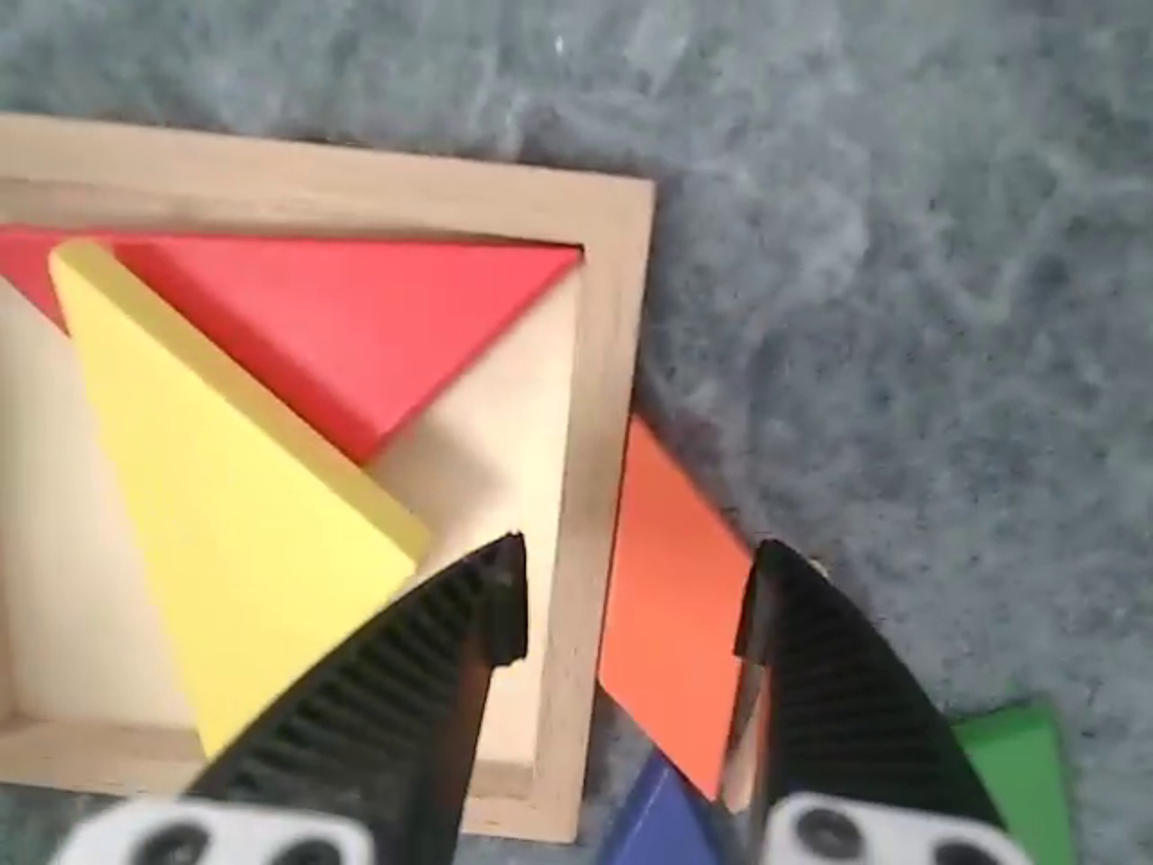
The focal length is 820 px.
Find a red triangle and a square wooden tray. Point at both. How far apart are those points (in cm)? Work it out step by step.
Red triangle: at (343, 316), depth ≈ 13.1 cm
Square wooden tray: at (604, 343), depth ≈ 13.0 cm
Offset across the image ≈ 4.2 cm
Depth offset = 13.1 - 13.0 = 0.1 cm
Total distance = sqrt(offset across the image^2 + depth offset^2) = sqrt(4.2^2 + 0.1^2) = 4.2 cm
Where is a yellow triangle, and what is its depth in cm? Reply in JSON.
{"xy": [217, 514], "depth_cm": 13.8}
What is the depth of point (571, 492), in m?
0.138
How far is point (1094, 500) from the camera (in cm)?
14.5
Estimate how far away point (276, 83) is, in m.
0.131
